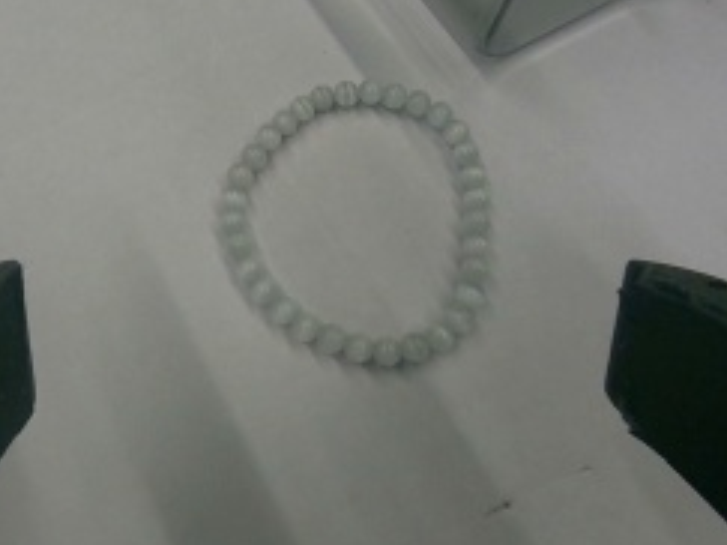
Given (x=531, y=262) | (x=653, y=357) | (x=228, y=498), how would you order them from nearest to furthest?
(x=653, y=357) < (x=228, y=498) < (x=531, y=262)

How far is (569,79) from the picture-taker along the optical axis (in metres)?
0.166

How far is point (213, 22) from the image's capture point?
0.520 feet

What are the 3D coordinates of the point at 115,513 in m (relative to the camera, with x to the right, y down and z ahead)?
(-0.048, 0.046, 0.120)

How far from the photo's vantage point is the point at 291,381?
0.133 metres

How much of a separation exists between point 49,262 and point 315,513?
7.7cm

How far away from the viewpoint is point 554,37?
17.0 centimetres

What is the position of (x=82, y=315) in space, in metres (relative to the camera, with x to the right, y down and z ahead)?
(-0.060, 0.009, 0.131)

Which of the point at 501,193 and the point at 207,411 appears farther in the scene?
the point at 501,193

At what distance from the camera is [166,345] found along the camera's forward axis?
0.131 meters

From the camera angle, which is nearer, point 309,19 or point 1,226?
point 1,226

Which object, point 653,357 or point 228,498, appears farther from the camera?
point 228,498

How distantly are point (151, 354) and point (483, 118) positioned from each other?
0.309 ft

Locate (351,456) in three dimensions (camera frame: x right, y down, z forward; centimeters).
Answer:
(-0.3, 3.6, 13.0)

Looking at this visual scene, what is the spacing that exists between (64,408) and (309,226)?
64mm

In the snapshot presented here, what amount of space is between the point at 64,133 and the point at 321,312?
2.92 inches

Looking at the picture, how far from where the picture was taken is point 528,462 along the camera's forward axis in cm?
13.5

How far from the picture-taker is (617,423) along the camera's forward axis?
0.459 feet

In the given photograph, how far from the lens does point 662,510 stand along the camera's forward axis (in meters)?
0.136

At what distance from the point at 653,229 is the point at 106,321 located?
12.2 centimetres

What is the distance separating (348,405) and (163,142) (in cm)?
7.3

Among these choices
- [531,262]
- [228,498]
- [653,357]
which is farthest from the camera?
[531,262]

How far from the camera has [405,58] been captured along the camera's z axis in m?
0.162
